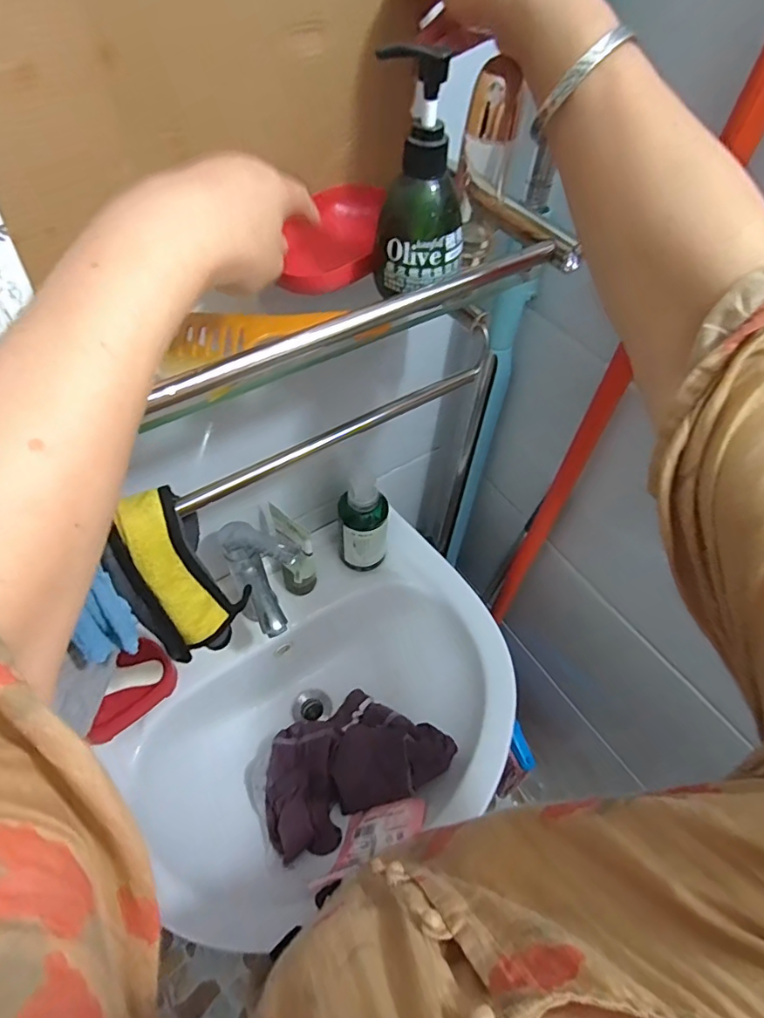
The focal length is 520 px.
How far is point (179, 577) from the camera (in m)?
0.409
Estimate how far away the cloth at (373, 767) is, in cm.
69.4
